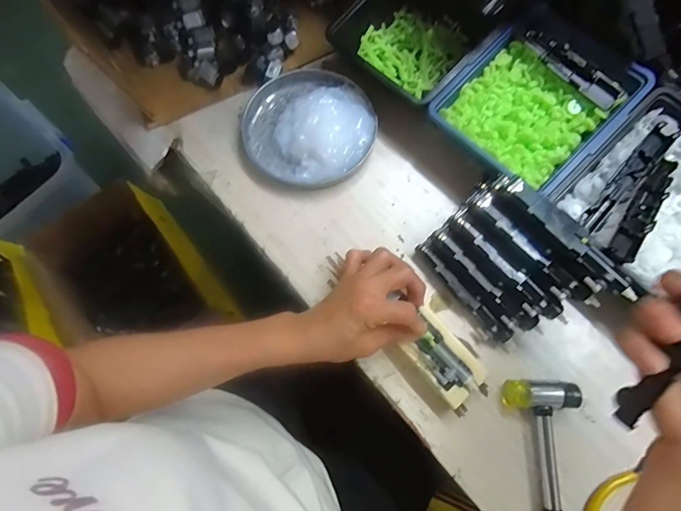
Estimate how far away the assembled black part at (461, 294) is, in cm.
38.7
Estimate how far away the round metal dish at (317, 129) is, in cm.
43.7
